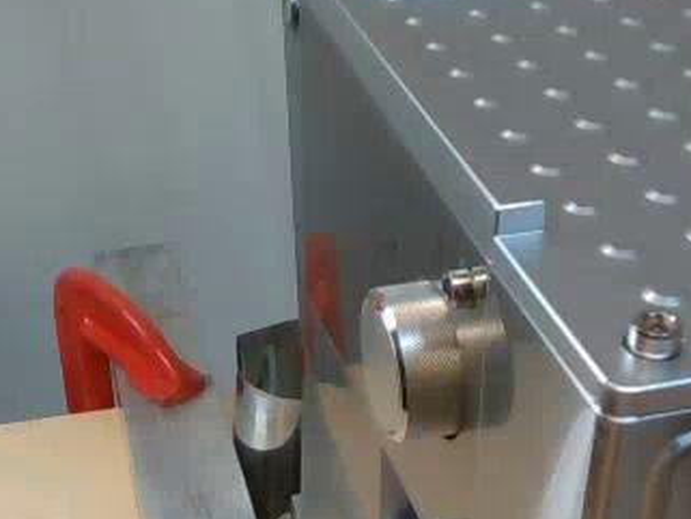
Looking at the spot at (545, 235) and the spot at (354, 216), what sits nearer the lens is the spot at (545, 235).
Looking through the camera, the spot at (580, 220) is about 10.4 inches away.
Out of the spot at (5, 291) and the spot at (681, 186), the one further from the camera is the spot at (5, 291).
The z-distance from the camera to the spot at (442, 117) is 12.0 inches.
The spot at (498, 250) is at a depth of 10.2 inches.
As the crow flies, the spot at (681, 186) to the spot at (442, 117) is 2.3 inches.
